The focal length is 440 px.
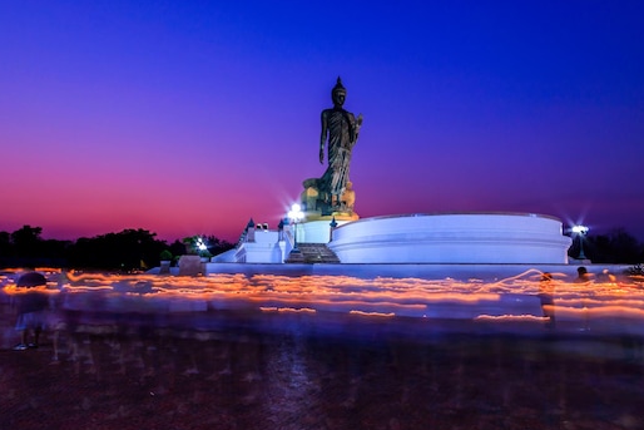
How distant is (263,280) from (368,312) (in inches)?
403

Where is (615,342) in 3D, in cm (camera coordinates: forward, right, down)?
(698, 482, 210)

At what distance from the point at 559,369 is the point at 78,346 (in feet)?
23.4

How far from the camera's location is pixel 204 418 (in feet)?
12.6

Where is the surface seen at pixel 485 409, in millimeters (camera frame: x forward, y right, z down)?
(3983, 1533, 1822)

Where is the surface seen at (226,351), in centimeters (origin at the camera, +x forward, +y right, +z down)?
(661, -146, 209)

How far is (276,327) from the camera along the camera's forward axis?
29.1ft

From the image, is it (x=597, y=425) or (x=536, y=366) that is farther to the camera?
(x=536, y=366)

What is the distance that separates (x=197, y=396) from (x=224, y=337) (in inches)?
134

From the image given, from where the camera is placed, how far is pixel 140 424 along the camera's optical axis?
370 centimetres

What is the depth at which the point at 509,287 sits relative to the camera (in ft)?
52.7

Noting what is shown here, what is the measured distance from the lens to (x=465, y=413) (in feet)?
12.8

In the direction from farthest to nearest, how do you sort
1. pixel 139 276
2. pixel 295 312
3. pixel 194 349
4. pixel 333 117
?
pixel 333 117
pixel 139 276
pixel 295 312
pixel 194 349

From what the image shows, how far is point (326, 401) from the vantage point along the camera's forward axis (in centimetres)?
425

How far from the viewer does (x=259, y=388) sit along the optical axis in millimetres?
4729

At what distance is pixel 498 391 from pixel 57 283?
26.1 m

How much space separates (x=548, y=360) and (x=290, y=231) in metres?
28.6

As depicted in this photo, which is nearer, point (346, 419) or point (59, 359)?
point (346, 419)

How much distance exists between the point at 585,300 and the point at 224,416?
12497 mm

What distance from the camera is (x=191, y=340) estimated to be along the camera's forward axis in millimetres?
7564

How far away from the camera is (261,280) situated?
20.6m

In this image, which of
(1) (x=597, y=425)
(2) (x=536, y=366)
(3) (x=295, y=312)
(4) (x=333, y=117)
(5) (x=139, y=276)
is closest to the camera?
(1) (x=597, y=425)

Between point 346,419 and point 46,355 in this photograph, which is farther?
point 46,355
